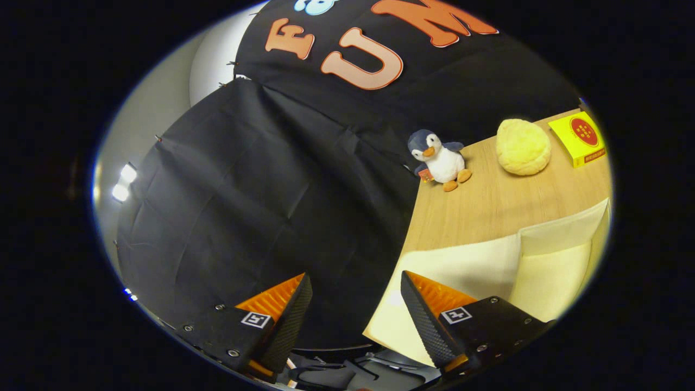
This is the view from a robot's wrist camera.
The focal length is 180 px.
Q1. Need depth of the spot at pixel x=419, y=147 from the camera.
a. 10.8 centimeters b. 46.7 centimeters c. 22.4 centimeters d. 5.2 centimeters
A1. b

Q2. Camera distance of the spot at pixel x=264, y=185?
a. 31.0 centimeters b. 46.6 centimeters c. 70.1 centimeters
A2. c

Q3. Say the depth of the spot at pixel x=381, y=166.
a. 93.4 centimeters b. 65.9 centimeters c. 132.3 centimeters d. 187.4 centimeters
A3. a

Q4. Estimate the camera's range to the counter at pixel x=478, y=212.
a. 146.0 centimeters b. 40.3 centimeters c. 76.7 centimeters d. 21.2 centimeters
A4. b

Q5. quick check: the spot at pixel x=380, y=211 or the spot at pixel x=343, y=258 closer to cam?
a. the spot at pixel x=343, y=258 b. the spot at pixel x=380, y=211
A5. a

Q6. How far does the camera sit from the spot at pixel x=238, y=175?
a. 29.7 centimeters b. 64.4 centimeters c. 43.7 centimeters
A6. b

